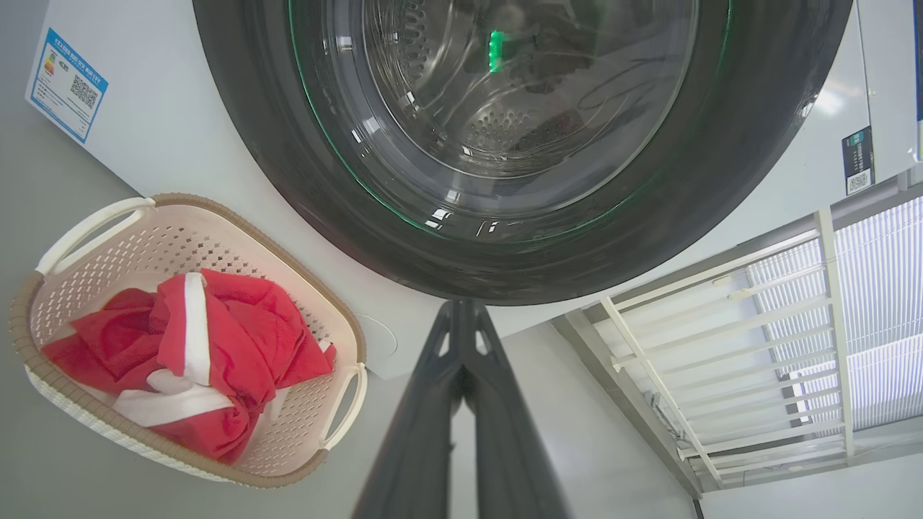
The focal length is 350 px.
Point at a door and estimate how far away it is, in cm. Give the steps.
Position in the image: (722, 187)
Edge pixels: (250, 152), (782, 152)
Apparent size = 782 − 250 = 532 px
Physical size ≈ 49.1 cm
Depth = focal length × physical size ÷ apparent size = 350 × 49.1 ÷ 532 = 32.3 cm
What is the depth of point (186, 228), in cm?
38.1
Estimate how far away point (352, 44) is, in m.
0.326
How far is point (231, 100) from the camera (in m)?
0.321
